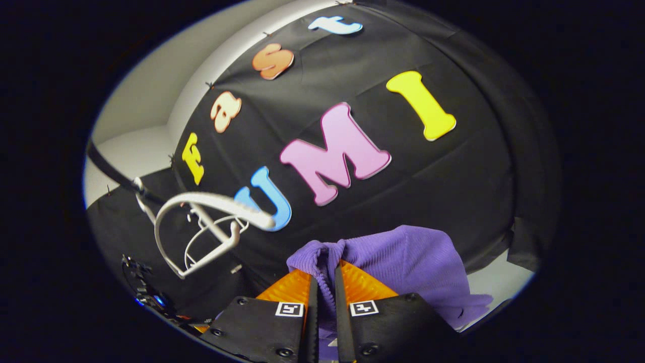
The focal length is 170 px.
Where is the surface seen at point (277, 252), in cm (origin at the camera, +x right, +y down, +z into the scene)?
(-24.4, 40.2, 76.5)

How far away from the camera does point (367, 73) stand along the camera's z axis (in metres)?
0.43

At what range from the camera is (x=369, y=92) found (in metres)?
0.45

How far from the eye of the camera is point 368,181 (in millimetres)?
532

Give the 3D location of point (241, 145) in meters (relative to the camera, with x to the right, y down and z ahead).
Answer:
(-0.376, -0.205, 0.650)

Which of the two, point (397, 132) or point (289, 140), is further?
point (289, 140)

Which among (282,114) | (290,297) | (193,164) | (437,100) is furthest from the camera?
(193,164)

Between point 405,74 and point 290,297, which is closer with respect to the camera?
point 290,297

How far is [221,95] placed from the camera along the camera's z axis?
62.7 centimetres

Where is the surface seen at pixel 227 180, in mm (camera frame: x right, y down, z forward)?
(-497, -31, 727)

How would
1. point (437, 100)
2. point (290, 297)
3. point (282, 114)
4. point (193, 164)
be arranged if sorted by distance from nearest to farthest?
point (290, 297), point (437, 100), point (282, 114), point (193, 164)

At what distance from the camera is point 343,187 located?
0.56 metres

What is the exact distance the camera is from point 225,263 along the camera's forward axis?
852 millimetres

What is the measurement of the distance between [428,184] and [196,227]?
1.39 meters

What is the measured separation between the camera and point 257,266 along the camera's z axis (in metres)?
0.90

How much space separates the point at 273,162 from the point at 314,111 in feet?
0.90

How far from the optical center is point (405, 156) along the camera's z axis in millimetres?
472

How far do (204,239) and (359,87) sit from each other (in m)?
1.34

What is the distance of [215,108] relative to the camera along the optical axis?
2.151 ft

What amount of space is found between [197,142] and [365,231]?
3.566 ft

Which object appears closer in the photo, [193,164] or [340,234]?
[340,234]

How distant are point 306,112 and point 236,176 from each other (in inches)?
18.41

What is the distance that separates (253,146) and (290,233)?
0.47 metres
